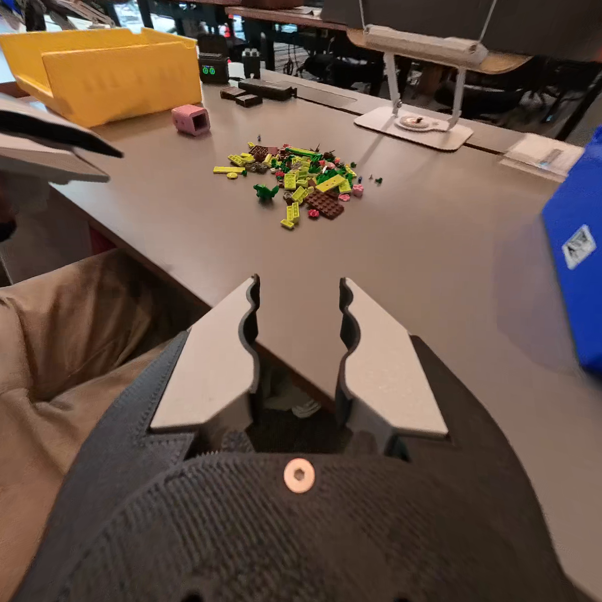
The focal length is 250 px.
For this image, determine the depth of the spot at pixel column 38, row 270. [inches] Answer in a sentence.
From the lens, the spot at pixel column 38, row 270 is about 28.7 in away.
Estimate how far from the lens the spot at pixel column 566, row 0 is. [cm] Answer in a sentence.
The estimated depth of the spot at pixel column 566, row 0 from the camera is 31.0 cm.
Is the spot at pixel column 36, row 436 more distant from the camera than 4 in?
yes
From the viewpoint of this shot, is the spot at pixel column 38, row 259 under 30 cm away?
no
